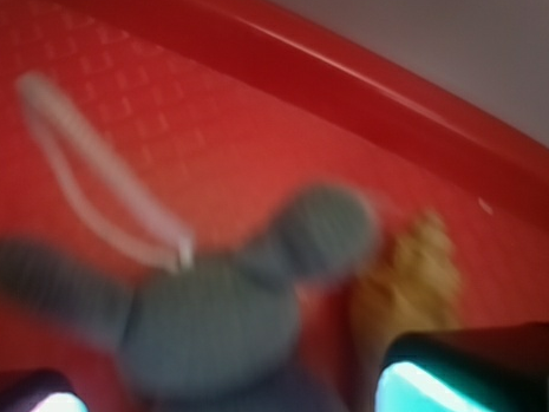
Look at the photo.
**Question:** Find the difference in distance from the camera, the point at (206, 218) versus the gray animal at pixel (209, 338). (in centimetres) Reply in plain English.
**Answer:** The camera's distance to the point at (206, 218) is greater than its distance to the gray animal at pixel (209, 338) by 4.4 cm.

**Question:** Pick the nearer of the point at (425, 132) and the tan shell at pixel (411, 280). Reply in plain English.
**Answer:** In the comparison between the point at (425, 132) and the tan shell at pixel (411, 280), the closer to the camera is the tan shell at pixel (411, 280).

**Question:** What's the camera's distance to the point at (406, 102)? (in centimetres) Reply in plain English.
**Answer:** The point at (406, 102) is at a depth of 12.0 cm.

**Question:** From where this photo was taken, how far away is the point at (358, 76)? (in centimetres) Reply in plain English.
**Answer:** The distance between the lens and the point at (358, 76) is 11.6 cm.

